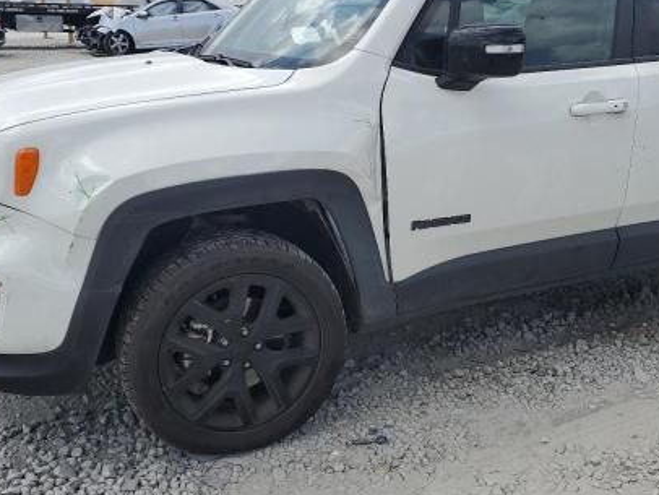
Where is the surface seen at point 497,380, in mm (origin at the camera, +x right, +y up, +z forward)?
(723, -572, 3660)

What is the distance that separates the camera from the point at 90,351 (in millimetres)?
2861

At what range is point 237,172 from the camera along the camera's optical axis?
2.86 m

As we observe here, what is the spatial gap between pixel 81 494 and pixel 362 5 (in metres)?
2.02

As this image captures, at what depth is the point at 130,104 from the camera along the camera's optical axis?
2858 mm

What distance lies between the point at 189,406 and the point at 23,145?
1.03 meters

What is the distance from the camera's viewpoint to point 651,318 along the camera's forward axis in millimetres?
4239

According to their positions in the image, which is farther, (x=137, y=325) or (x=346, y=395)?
(x=346, y=395)

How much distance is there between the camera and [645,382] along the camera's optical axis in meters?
3.62

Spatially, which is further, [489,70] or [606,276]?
[606,276]

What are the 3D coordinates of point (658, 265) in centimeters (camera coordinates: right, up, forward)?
(150, -8, 382)

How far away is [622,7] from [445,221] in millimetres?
1268

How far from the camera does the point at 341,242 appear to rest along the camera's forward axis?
10.2 ft

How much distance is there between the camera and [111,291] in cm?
282

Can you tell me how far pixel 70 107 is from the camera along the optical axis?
2878 mm

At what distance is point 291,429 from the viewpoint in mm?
3209

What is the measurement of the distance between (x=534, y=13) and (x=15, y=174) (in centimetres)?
204

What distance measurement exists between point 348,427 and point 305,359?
40cm

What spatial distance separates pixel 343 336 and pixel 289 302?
25 centimetres

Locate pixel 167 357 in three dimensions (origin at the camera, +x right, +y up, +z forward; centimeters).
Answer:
(-54, -37, 296)
